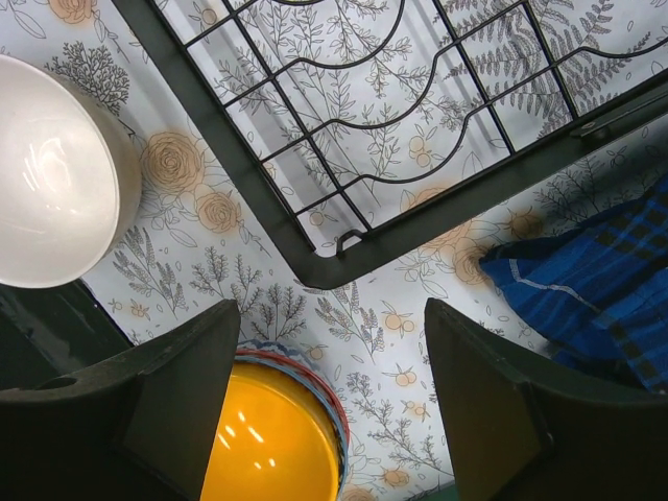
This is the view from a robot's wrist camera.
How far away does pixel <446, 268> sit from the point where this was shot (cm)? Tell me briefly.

Looking through the camera, pixel <446, 268> is about 27.0 cm away.

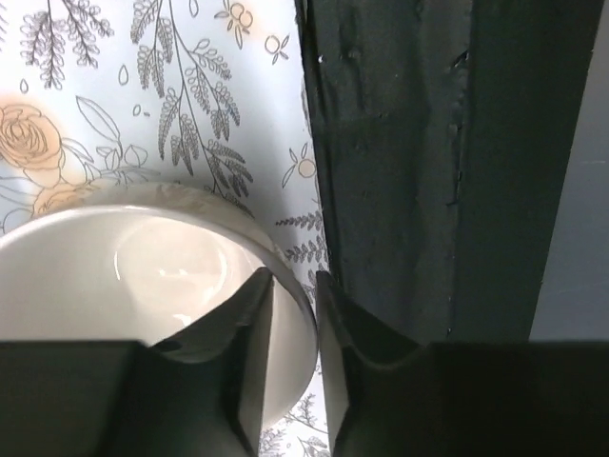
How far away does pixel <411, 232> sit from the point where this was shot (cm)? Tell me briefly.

Looking through the camera, pixel <411, 232> is about 19.1 cm away.

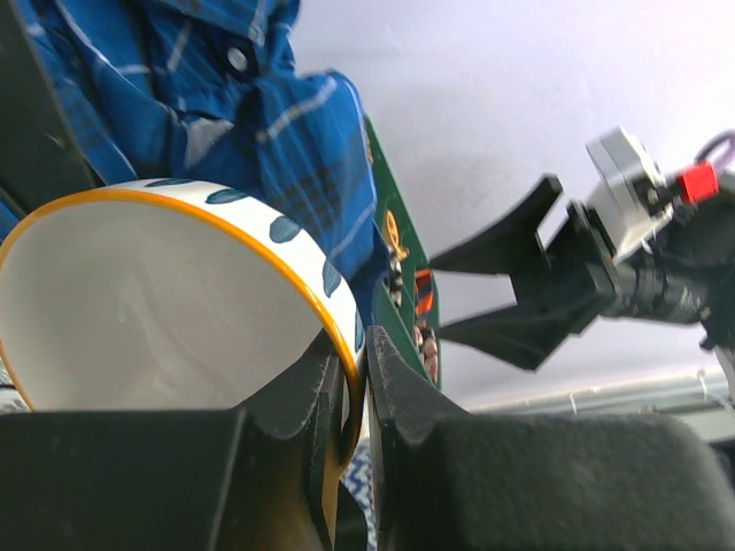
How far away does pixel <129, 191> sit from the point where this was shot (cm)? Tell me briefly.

Looking through the camera, pixel <129, 191> is about 11.2 cm away.

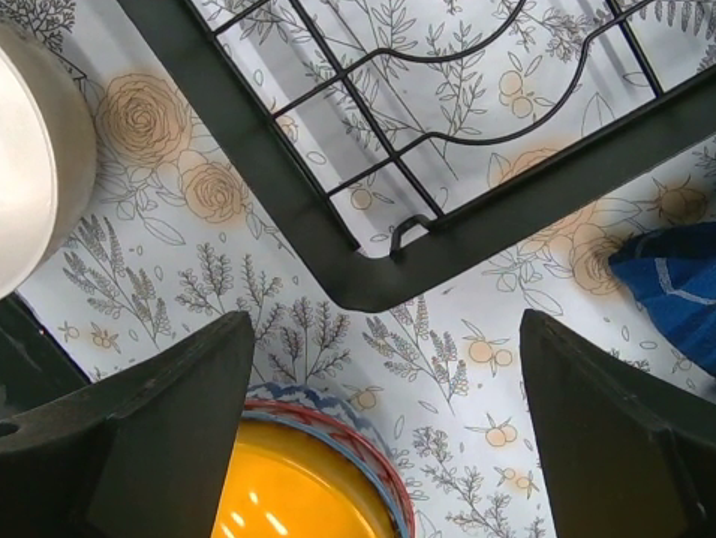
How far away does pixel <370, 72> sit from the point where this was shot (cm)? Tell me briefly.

Looking through the camera, pixel <370, 72> is about 23.1 cm away.

